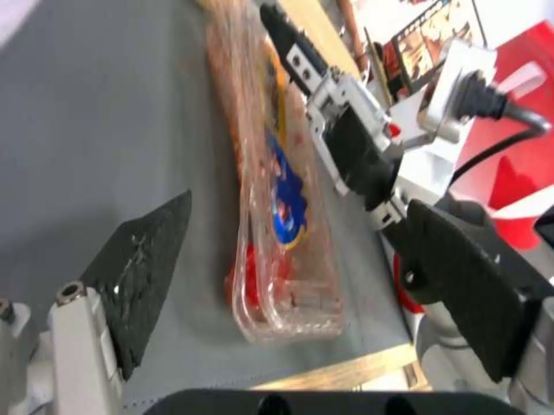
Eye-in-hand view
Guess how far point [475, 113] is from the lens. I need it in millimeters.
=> 157 mm
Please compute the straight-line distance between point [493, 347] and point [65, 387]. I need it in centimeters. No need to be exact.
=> 11 cm
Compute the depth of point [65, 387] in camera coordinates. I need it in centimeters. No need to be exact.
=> 6 cm
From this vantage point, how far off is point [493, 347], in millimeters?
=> 81 mm
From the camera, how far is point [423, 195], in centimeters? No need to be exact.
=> 17 cm
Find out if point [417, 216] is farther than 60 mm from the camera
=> yes
